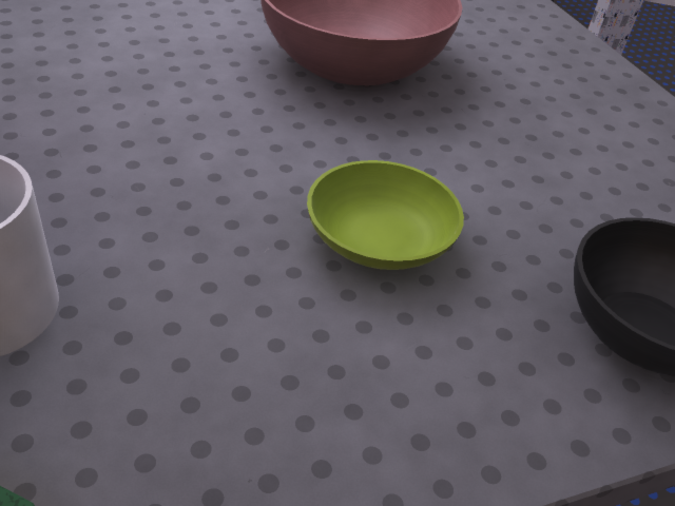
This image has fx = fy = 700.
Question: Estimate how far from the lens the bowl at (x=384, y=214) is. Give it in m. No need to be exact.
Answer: Approx. 0.51 m.

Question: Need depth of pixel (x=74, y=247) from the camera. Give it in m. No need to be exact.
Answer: Approx. 0.46 m.

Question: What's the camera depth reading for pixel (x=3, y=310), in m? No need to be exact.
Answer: Approx. 0.37 m.

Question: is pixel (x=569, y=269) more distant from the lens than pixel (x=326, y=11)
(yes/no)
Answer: No.

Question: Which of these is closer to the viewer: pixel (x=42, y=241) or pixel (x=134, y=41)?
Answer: Pixel (x=42, y=241).

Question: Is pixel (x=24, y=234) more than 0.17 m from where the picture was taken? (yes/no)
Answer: Yes.

